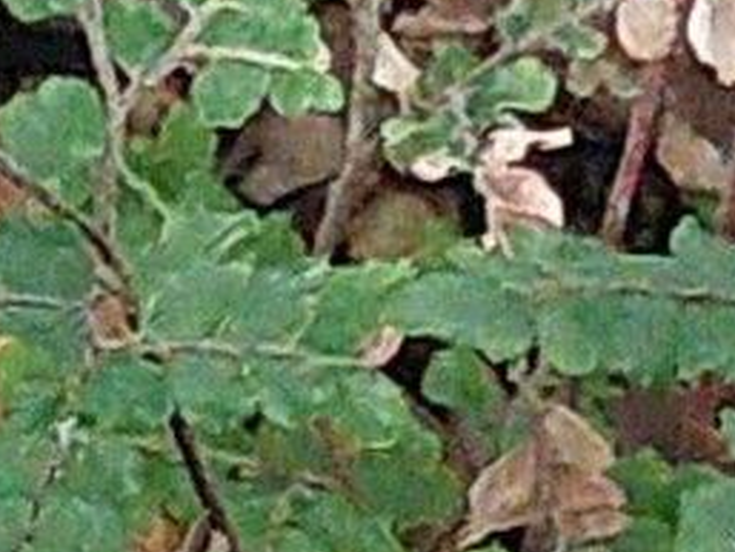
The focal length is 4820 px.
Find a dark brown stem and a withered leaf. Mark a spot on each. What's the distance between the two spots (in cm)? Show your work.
Dark brown stem: pixel (370, 32), depth: about 51.2 cm
Withered leaf: pixel (550, 484), depth: about 55.2 cm
Offset in the image plane: about 5.1 cm
Depth offset = 55.2 - 51.2 = 4.0 cm
Total distance = sqrt(offset in the image plane^2 + depth offset^2) = sqrt(5.1^2 + 4.0^2) = 6.5 cm
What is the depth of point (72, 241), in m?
0.467
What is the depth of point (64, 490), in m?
0.445
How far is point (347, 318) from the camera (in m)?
0.457
